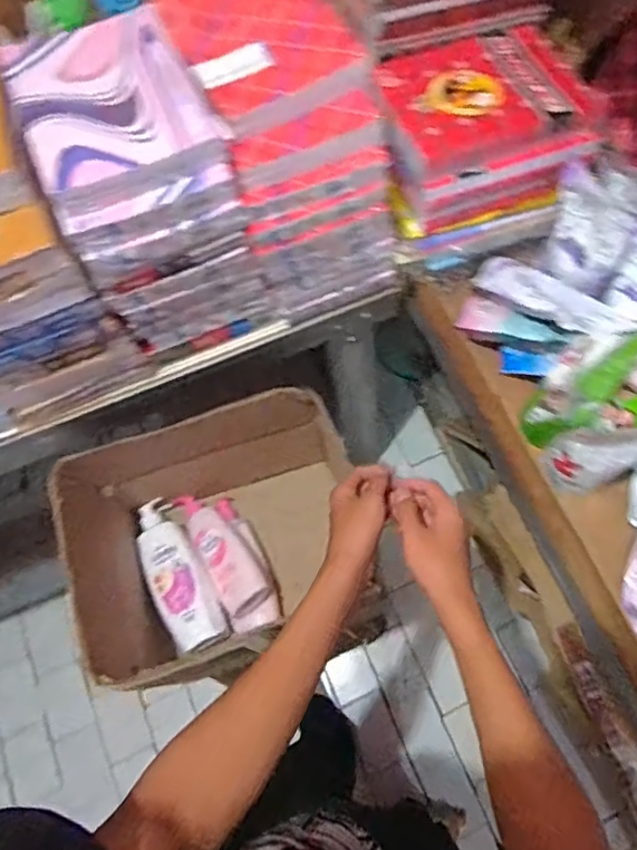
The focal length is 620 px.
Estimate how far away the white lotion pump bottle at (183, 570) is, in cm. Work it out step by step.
Edges: (143, 504), (205, 645)
Actual size ≈ 23.9 cm
Size in the image = √((205 - 143)² + (645 - 504)²) = 154 px
Depth = focal length × actual size / size in the image = 620 × 23.9 / 154 = 96.2 cm
